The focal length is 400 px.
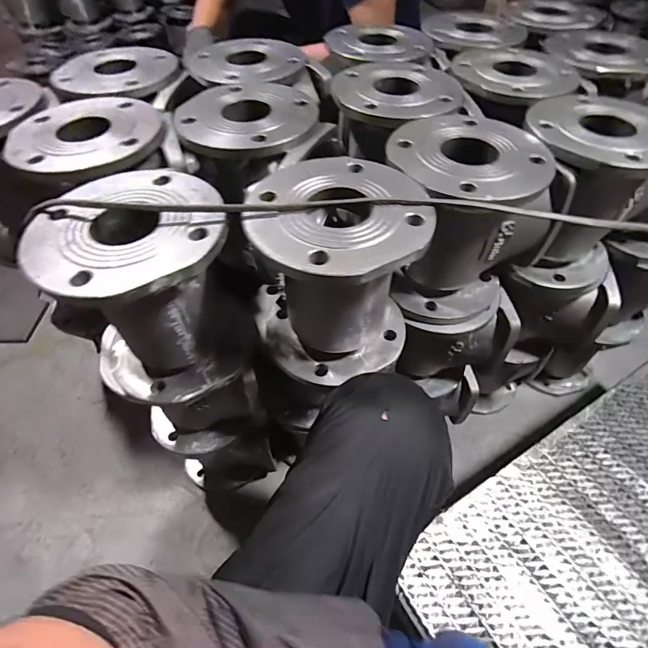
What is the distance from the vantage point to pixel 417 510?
392mm

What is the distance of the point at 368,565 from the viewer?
1.169 feet

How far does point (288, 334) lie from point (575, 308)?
1.504 ft

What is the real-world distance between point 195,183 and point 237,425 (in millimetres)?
382

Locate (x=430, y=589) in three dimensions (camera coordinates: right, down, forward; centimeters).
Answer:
(13.9, 34.8, 52.6)

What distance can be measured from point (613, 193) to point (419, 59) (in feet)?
1.201

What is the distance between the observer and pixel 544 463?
629 millimetres

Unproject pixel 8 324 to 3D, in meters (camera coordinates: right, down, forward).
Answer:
(-0.816, 0.001, 1.037)

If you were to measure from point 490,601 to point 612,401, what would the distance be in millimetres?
398

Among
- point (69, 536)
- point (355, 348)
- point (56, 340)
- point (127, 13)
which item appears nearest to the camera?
point (355, 348)

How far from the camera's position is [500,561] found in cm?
54.7

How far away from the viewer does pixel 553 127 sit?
47.8 centimetres

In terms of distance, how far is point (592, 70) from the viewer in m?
0.591

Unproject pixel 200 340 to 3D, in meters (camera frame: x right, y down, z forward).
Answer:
(-0.157, 0.022, 0.509)

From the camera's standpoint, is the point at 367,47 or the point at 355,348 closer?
the point at 355,348

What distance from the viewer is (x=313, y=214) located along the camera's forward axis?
378mm

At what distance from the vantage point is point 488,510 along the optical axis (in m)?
0.586

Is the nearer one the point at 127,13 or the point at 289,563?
the point at 289,563

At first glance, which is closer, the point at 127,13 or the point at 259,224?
the point at 259,224

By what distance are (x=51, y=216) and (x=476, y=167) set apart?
431 millimetres

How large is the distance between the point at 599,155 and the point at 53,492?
41.13 inches

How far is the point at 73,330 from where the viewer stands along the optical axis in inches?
30.48

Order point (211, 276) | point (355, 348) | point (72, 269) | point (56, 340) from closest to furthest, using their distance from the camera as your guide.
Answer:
point (72, 269)
point (355, 348)
point (211, 276)
point (56, 340)
